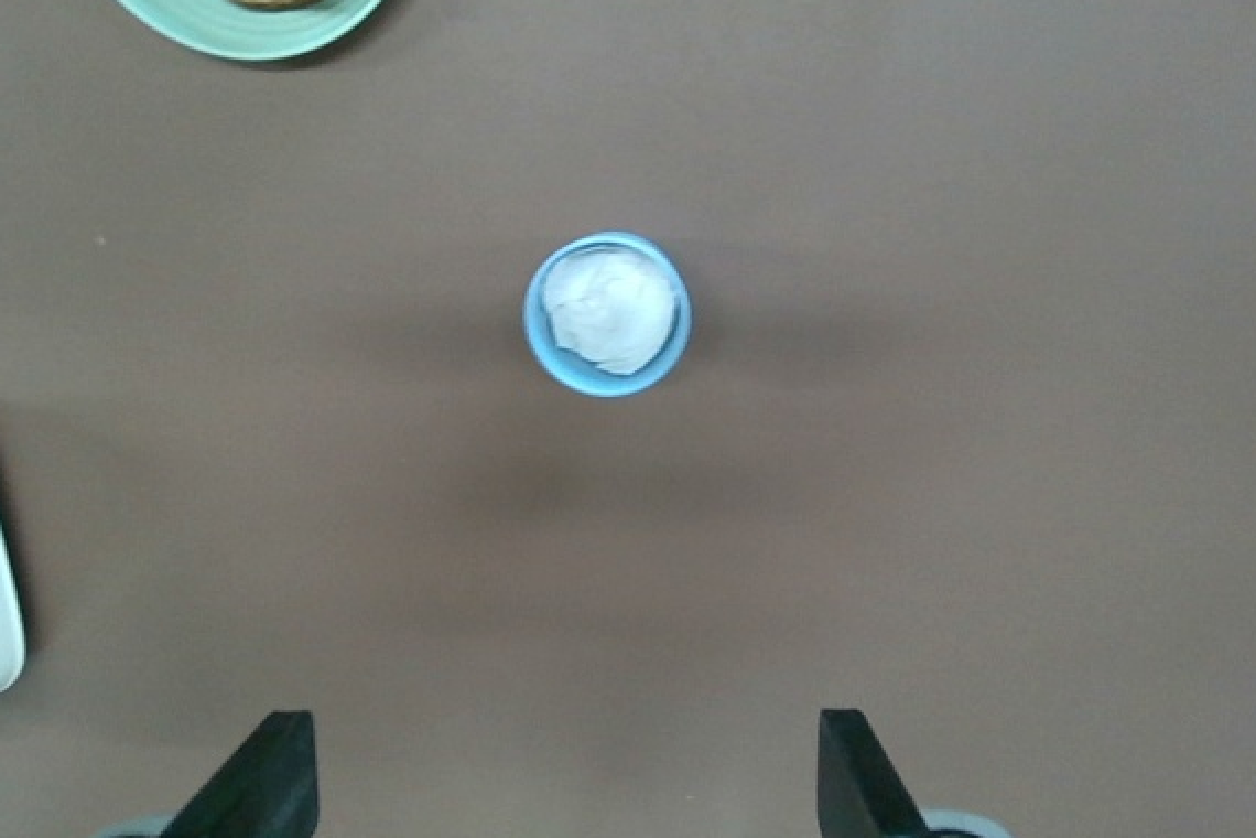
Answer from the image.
- Can the hand, opened 2.5 inches, get around the light blue cup near <565, 364>?
A) No
B) Yes
- A)
- Work out how far the light blue cup near <565, 364> is from the camera's viewpoint.
A) 25.4 inches
B) 17.4 inches
- B)
